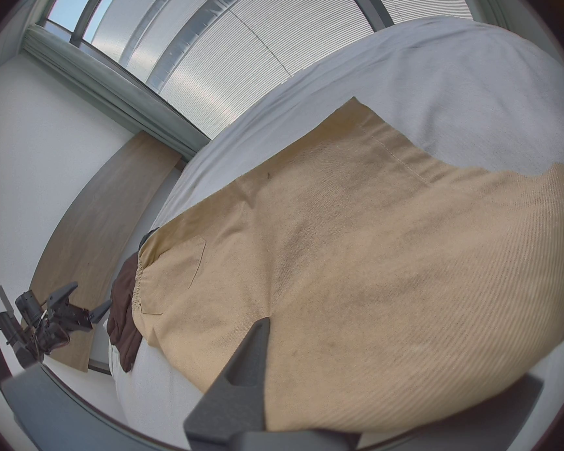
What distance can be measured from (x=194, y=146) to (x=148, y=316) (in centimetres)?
126.5

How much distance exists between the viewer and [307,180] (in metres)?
0.14

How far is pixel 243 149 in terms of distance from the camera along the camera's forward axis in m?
0.39

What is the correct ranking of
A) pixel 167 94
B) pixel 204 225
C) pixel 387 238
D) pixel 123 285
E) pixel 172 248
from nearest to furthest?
pixel 387 238
pixel 204 225
pixel 172 248
pixel 123 285
pixel 167 94

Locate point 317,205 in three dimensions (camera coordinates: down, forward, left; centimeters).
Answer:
(-1.5, 12.5, -2.6)

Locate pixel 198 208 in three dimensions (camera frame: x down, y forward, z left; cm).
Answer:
(-2.3, 21.3, 11.2)

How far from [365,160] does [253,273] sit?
0.403ft

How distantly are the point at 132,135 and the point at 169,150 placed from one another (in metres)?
0.34

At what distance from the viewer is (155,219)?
32.49 inches

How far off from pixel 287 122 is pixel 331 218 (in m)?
0.28

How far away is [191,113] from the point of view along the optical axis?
992 mm

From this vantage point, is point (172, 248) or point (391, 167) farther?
point (172, 248)

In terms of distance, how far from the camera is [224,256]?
6.43 inches

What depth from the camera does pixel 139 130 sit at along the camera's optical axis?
91.9 centimetres

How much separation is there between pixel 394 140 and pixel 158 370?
407mm

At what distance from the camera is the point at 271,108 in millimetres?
473

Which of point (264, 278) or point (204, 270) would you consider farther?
point (204, 270)

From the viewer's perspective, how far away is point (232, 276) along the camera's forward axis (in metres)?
0.14

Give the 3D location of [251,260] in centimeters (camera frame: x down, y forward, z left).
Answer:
(2.9, 13.7, 2.5)

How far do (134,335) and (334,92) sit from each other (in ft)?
2.18

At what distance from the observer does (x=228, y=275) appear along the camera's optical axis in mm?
143

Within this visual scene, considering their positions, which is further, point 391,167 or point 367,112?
point 367,112

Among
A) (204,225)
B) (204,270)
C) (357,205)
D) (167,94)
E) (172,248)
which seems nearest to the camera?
(357,205)
